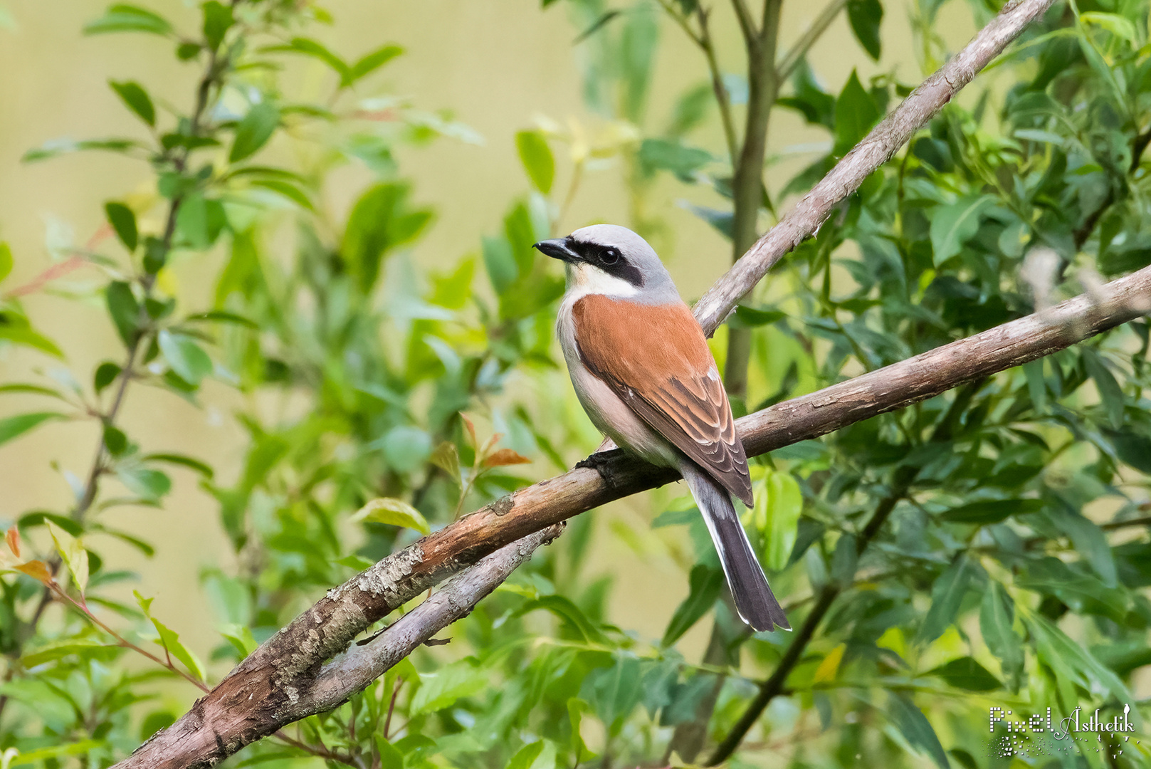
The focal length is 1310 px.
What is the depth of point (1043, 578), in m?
0.46
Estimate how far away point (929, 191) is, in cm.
47.3
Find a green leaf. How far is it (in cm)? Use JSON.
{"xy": [77, 147], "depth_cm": 51.1}
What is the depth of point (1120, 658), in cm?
46.9
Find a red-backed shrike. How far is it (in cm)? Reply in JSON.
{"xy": [660, 387], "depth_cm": 47.9}
